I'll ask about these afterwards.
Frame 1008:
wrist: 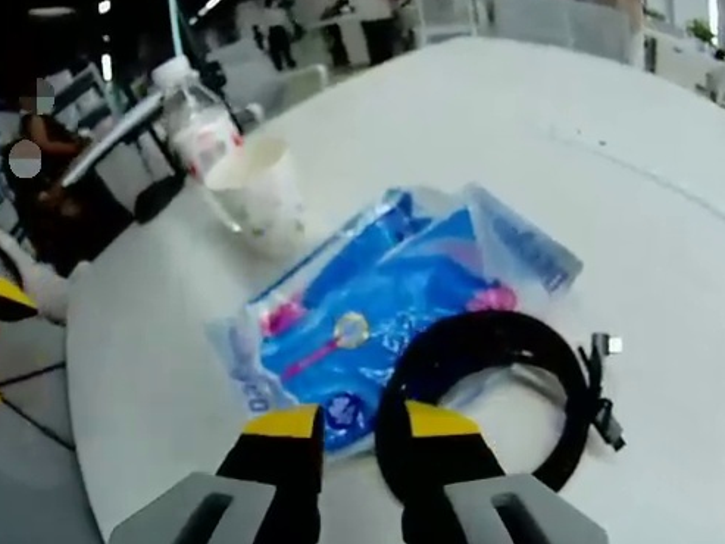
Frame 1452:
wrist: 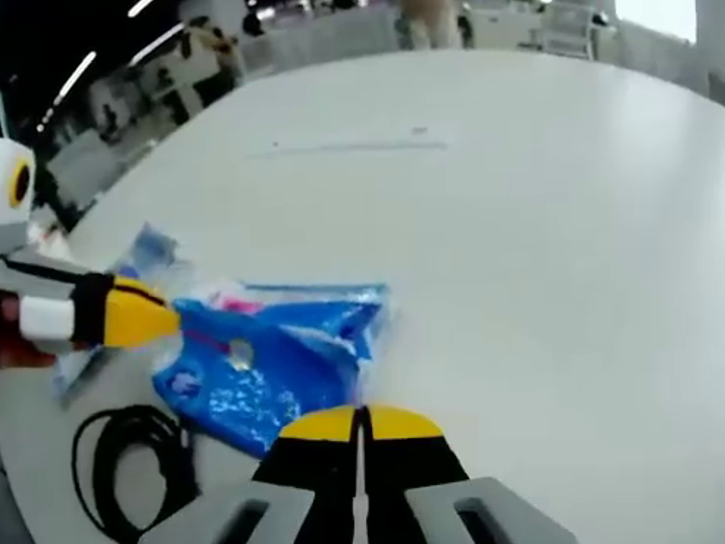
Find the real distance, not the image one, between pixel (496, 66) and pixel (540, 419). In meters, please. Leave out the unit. 0.645
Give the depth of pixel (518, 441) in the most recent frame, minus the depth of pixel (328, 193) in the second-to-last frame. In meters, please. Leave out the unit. -0.175
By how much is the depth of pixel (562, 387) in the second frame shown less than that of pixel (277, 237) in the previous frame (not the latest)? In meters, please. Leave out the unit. 0.098
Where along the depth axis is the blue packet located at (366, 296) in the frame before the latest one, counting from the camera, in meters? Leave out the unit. 0.155
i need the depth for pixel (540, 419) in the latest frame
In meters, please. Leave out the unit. 0.120
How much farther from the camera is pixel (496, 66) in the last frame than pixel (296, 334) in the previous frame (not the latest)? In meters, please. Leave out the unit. 0.354
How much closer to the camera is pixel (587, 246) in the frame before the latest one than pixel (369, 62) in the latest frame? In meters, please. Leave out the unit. 0.509
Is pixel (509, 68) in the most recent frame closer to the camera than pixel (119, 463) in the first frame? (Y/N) N.
